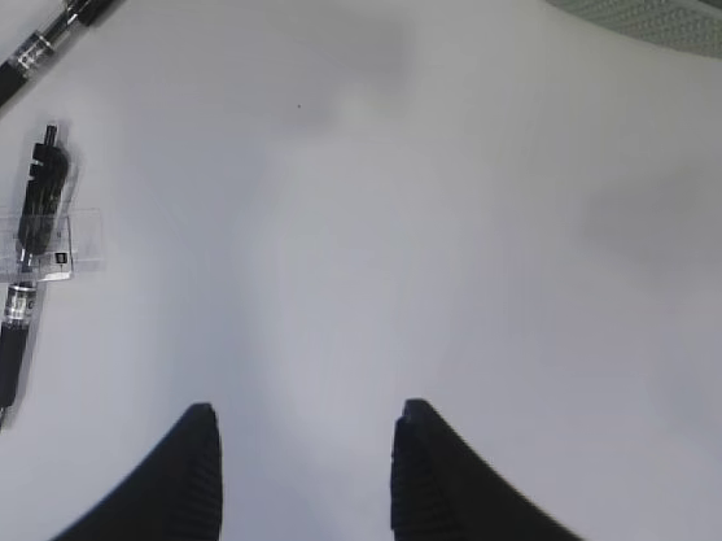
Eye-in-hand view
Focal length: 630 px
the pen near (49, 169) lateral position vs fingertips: 0.11 metres left
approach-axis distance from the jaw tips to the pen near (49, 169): 0.19 metres
